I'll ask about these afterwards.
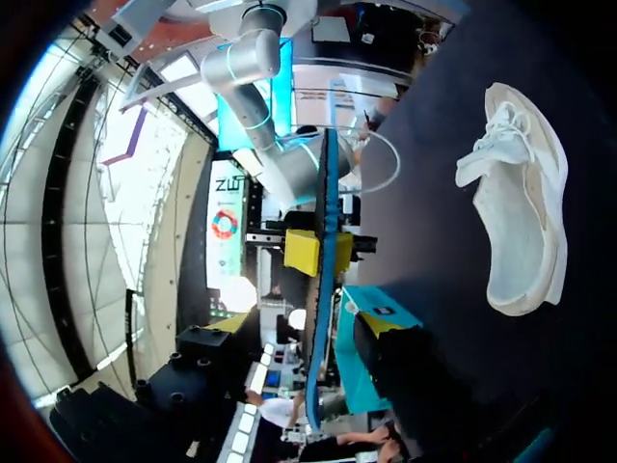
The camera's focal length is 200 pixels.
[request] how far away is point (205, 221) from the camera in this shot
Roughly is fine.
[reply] Approx. 6.0 meters.
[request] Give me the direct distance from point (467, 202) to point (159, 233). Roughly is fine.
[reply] Approx. 5.8 meters.
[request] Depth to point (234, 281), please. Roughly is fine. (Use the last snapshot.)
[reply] Approx. 5.5 meters.
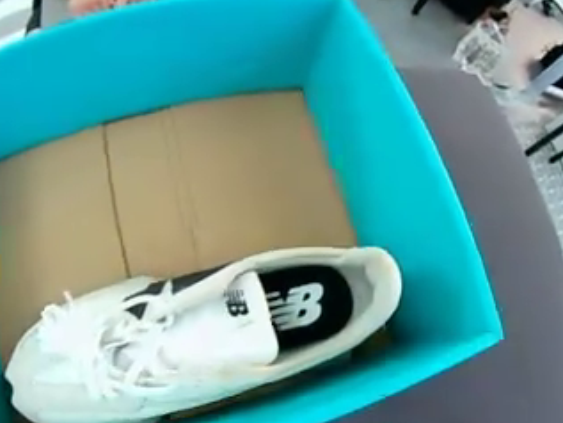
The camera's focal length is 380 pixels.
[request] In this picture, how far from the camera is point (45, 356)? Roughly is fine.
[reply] Approx. 0.2 meters.
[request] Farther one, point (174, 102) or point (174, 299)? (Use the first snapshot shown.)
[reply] Point (174, 299).
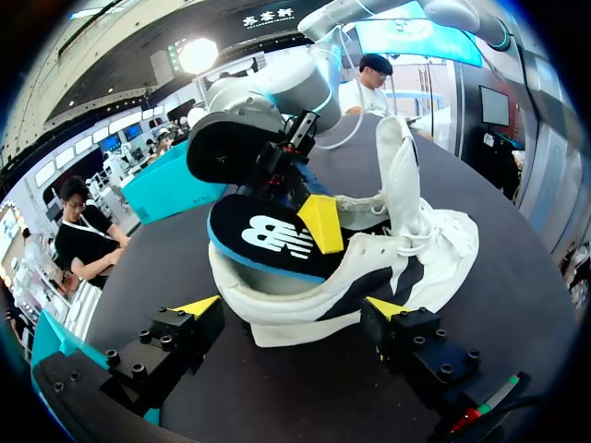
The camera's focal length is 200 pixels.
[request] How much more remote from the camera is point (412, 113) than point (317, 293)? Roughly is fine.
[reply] Approx. 2.1 meters.
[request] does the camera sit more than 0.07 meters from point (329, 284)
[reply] Yep.
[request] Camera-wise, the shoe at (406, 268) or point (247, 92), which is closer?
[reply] The shoe at (406, 268).
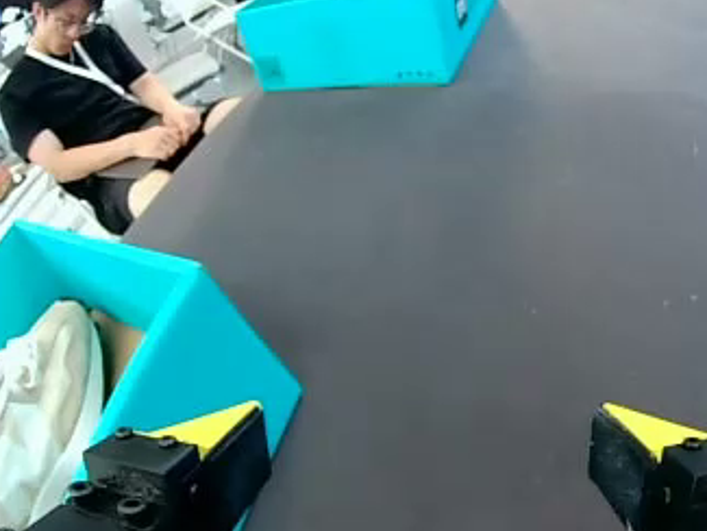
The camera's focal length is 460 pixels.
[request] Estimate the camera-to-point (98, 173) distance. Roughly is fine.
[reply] Approx. 1.1 meters.
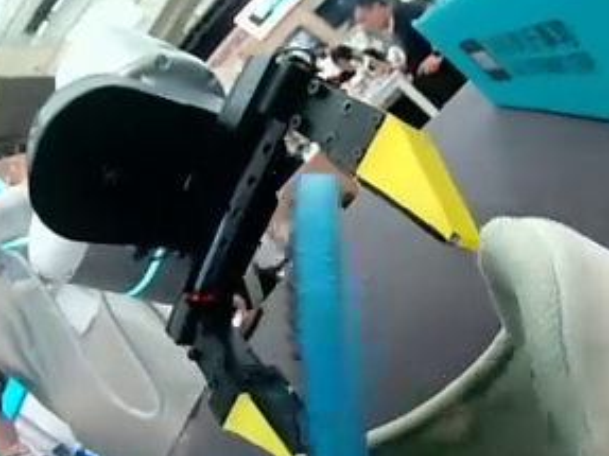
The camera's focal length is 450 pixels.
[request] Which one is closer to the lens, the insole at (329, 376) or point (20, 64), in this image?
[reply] The insole at (329, 376).
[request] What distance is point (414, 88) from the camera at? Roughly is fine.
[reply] Approx. 2.6 meters.
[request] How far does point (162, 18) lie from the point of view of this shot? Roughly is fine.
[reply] Approx. 6.3 meters.
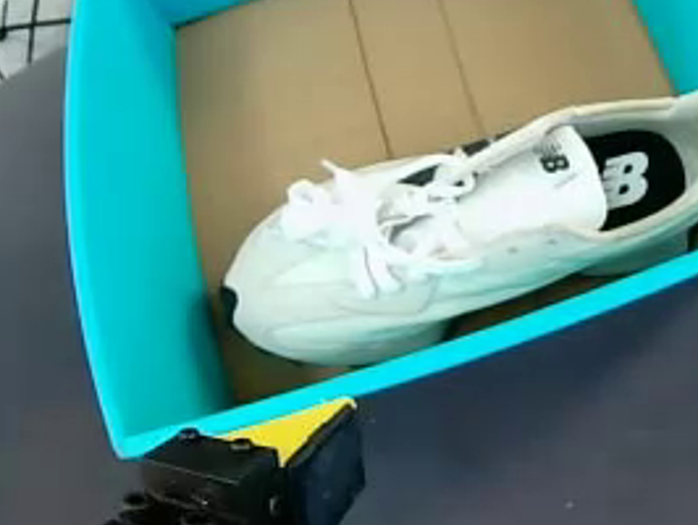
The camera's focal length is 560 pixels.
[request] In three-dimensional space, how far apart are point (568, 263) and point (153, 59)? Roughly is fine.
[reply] Approx. 0.3 meters.
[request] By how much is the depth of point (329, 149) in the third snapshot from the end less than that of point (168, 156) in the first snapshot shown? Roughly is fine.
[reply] 3.7 meters.
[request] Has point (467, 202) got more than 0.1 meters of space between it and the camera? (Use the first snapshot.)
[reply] Yep.
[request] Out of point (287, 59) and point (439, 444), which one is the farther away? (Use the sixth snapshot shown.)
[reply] Point (287, 59).
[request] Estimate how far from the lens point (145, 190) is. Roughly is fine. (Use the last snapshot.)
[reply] Approx. 0.3 meters.
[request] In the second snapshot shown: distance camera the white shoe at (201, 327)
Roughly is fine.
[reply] Approx. 0.2 meters.
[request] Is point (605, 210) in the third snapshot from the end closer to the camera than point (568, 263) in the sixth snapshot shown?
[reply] Nope.
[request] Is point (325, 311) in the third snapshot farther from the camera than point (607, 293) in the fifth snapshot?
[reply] Yep.
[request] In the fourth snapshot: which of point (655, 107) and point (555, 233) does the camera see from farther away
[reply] Point (655, 107).
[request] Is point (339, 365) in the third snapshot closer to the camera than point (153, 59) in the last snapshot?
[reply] Yep.
